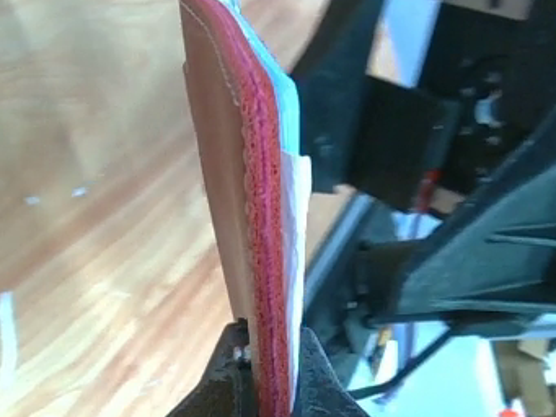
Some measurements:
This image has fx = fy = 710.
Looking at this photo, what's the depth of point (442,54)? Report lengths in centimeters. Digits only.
29.2
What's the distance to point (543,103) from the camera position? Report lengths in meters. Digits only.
0.246
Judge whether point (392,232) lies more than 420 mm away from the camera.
yep
